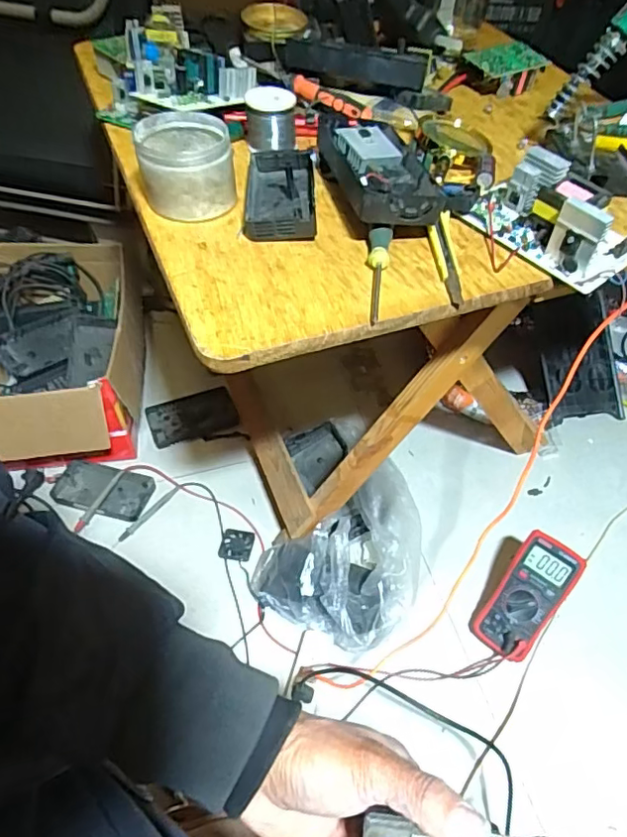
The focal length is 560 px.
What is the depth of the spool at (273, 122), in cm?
59.2
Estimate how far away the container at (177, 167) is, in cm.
51.8
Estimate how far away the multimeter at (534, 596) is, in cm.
83.3
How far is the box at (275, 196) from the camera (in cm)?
54.0
